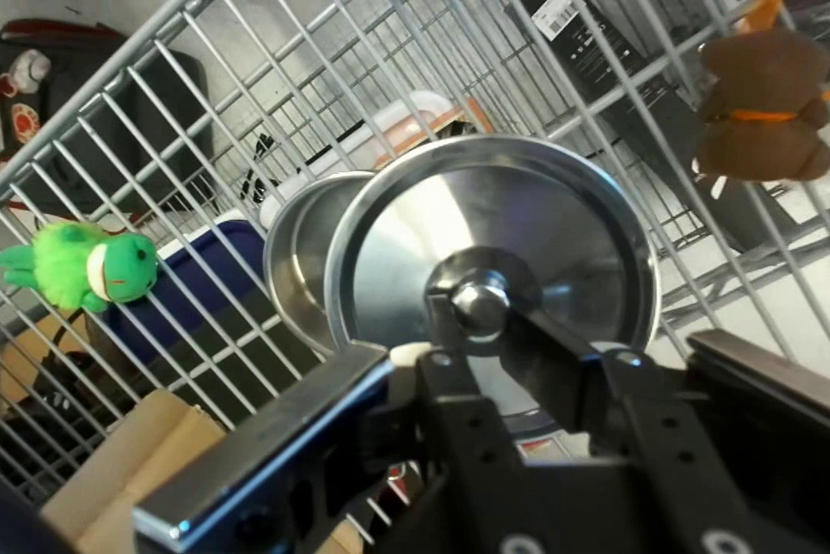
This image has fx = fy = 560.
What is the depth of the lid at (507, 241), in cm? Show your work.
Physical span ~ 10.1 cm
Endpoints: (333, 241), (648, 241)
Span in pixels = 648 - 333 = 315 px
Distance = focal length * physical span / span in pixels = 560 * 10.1 / 315 = 18.0 cm
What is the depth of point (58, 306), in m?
0.302
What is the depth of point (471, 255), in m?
0.183
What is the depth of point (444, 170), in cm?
18.1
